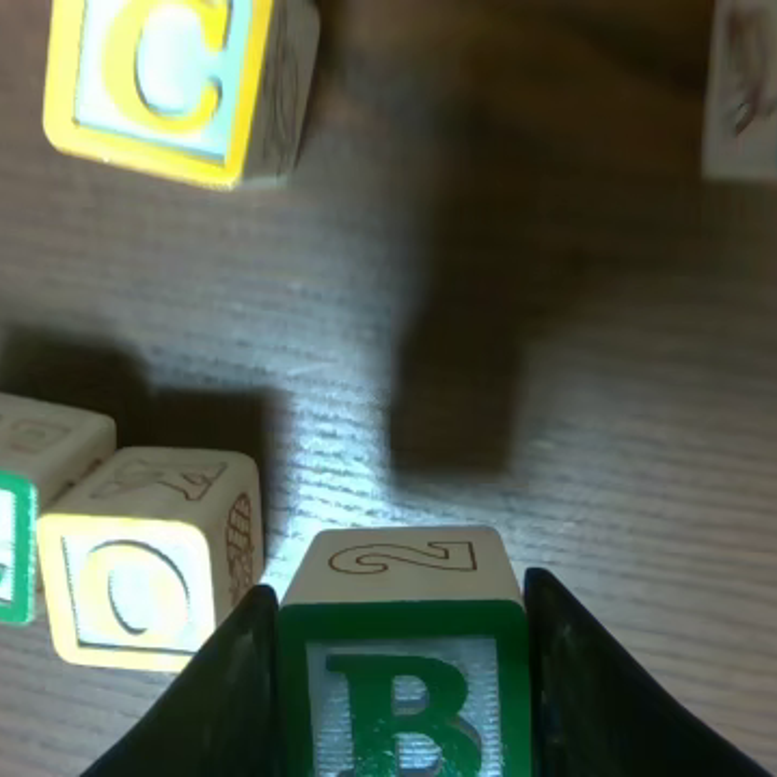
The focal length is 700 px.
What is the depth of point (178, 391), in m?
0.140
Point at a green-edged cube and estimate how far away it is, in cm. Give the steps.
Pixel: (402, 635)
Endpoints: (279, 652), (527, 652)
Span in the image = 527 - 279 = 248 px
True span ~ 2.9 cm
Distance from the camera = focal length * true span / span in the image = 700 * 2.9 / 248 = 8.2 cm
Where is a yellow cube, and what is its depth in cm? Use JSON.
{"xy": [182, 74], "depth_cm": 9.4}
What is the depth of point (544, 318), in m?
0.127
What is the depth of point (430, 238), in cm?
12.6
